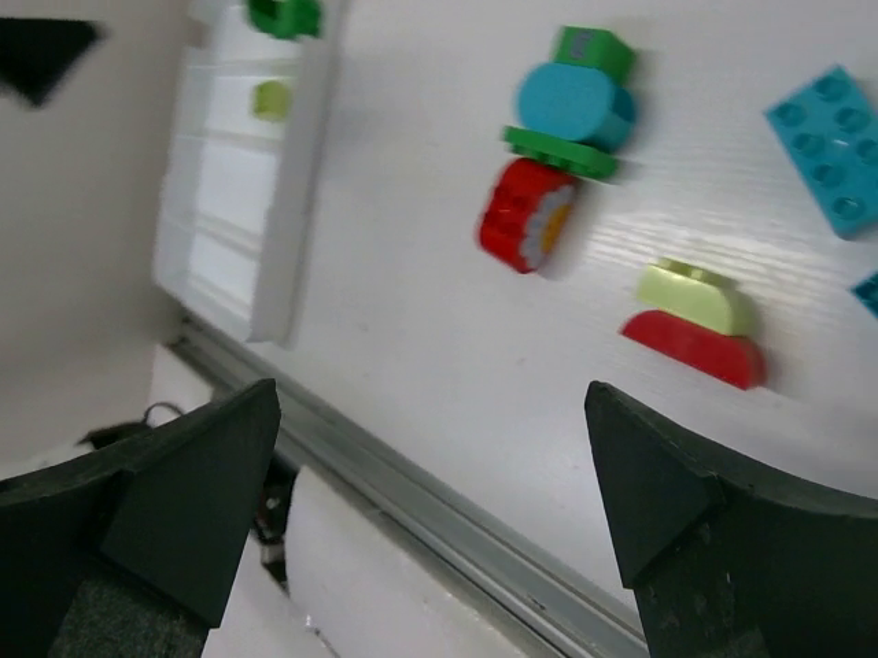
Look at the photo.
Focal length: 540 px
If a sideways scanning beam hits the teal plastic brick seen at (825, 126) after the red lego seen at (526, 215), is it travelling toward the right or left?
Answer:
Right.
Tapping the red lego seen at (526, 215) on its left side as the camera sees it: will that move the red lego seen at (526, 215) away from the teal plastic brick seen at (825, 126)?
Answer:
No.
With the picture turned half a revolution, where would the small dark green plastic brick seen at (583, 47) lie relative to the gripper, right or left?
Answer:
Left.
